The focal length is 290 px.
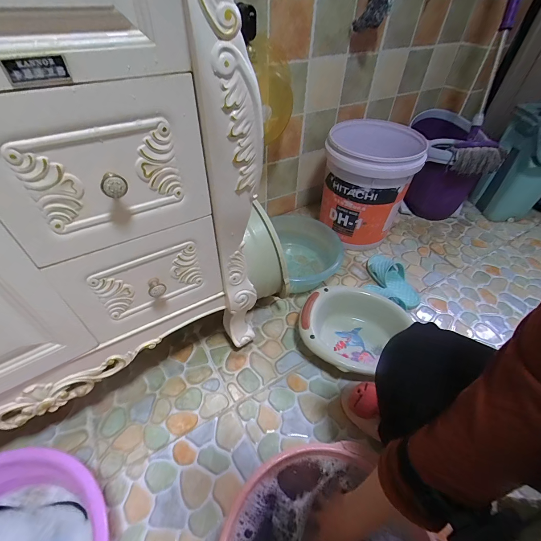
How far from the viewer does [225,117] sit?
1.160ft

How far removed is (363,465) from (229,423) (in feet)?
1.011

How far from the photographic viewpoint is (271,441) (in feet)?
2.157

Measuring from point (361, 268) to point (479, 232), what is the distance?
624 mm

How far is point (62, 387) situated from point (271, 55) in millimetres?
931

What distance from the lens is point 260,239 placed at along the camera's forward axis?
70.6 centimetres

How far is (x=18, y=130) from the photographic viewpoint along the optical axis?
0.286 metres

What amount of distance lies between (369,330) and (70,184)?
31.18 inches

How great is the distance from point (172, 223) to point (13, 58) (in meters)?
0.241

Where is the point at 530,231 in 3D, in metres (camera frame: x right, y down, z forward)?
(1.133, -0.168, 1.255)

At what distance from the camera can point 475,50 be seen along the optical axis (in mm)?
1512

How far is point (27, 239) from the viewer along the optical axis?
1.171 feet

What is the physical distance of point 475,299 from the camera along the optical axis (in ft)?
3.201

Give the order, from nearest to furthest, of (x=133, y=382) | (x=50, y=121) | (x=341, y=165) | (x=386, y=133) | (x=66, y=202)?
(x=50, y=121)
(x=66, y=202)
(x=133, y=382)
(x=341, y=165)
(x=386, y=133)

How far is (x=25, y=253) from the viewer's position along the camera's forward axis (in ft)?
1.198

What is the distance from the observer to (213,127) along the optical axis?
1.197 feet

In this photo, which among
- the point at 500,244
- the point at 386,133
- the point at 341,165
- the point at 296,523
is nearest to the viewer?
the point at 296,523

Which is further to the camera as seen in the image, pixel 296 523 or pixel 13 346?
pixel 296 523

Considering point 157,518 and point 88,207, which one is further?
point 157,518

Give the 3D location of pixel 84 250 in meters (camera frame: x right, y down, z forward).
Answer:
(-0.262, -0.028, 0.405)

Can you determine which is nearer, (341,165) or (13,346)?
(13,346)

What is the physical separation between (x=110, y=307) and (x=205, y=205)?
24.1 centimetres

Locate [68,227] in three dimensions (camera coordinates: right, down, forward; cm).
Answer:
(-26.2, -5.6, 37.3)
